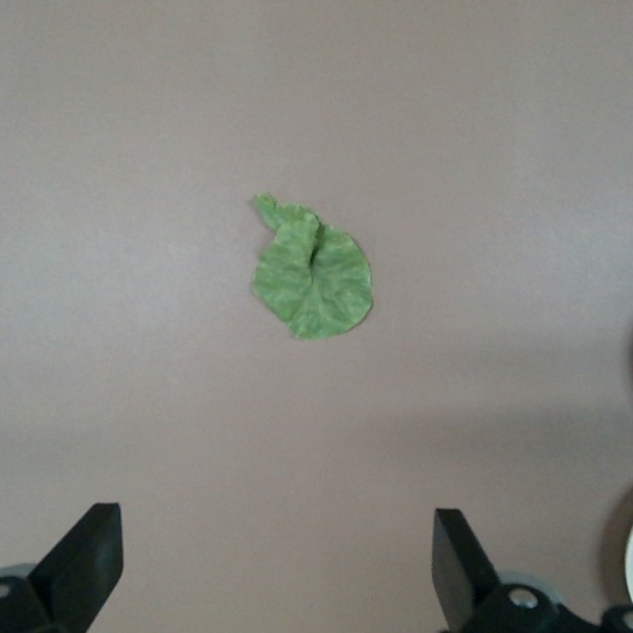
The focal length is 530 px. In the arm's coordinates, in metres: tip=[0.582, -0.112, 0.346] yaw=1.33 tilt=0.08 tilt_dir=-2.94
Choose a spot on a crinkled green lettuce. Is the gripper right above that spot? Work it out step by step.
Crinkled green lettuce: at (312, 279)
Spot straight below the gripper: (314, 391)
Gap right in the image ≈ 0.002 m
Gap up in the image ≈ 0.106 m
Image right, in the arm's axes = (cos(yaw), sin(yaw)) = (cos(1.33), sin(1.33)) = (0.238, 0.971)
Image up, in the arm's axes = (-sin(yaw), cos(yaw)) = (-0.971, 0.238)
Move = gap right · image right + gap up · image up = 0.002 · (0.238, 0.971) + 0.106 · (-0.971, 0.238) = (-0.102, 0.027) m
Target = tip + move = (0.582, -0.112) + (-0.102, 0.027) = (0.480, -0.085) m
Length of the move = √((-0.102)² + 0.027²) = 0.106 m
Lined up (within 0.02 m)? 0.106 ≥ 0.02, so no
